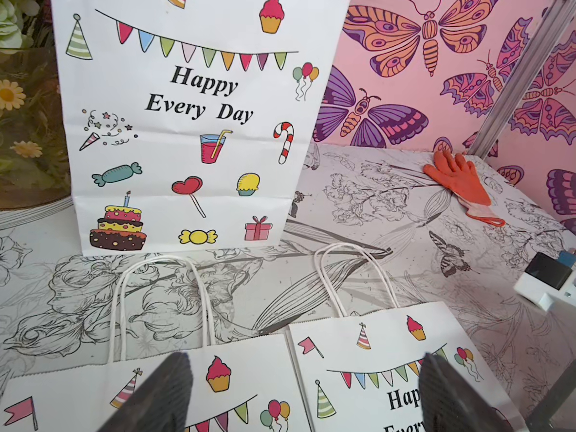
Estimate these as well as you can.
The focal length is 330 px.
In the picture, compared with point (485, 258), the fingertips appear lower.
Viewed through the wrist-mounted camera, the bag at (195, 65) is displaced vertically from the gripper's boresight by 2.0 inches up.
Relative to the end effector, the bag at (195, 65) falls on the left.
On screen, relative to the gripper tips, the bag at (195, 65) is higher.
